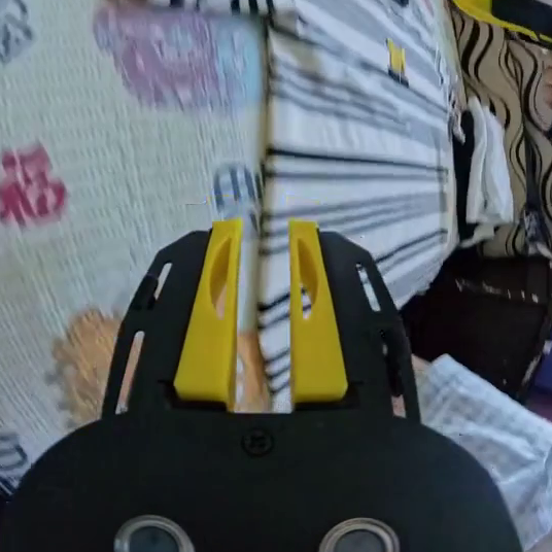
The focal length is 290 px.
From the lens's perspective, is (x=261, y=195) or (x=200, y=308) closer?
(x=200, y=308)

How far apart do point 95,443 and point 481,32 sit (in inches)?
49.01

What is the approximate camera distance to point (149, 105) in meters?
0.144

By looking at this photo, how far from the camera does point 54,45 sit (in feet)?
0.303

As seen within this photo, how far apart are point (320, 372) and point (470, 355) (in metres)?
0.984

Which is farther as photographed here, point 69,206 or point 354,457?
point 69,206

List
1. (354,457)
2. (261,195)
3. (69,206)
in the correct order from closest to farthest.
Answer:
(354,457), (69,206), (261,195)

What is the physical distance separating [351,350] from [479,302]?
923 mm

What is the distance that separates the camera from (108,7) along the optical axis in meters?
0.103

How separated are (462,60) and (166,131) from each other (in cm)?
108.0

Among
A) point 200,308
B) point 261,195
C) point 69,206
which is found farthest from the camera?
point 261,195

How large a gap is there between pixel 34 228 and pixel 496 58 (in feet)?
4.025

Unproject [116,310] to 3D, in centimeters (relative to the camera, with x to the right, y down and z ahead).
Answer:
(-9.6, 2.4, 16.2)

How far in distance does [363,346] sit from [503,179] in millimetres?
886

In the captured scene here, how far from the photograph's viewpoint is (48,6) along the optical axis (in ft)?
0.260

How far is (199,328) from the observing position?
0.260 ft

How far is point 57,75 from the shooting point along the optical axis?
100 mm

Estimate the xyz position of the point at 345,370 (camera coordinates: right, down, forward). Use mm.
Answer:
(18, 24, 72)

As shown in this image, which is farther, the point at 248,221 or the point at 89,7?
the point at 248,221

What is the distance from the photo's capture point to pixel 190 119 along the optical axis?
0.165m

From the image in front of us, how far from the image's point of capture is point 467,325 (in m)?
0.798

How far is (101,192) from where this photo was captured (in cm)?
13.9

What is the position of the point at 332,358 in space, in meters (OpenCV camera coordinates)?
(0.014, 0.022, 0.074)
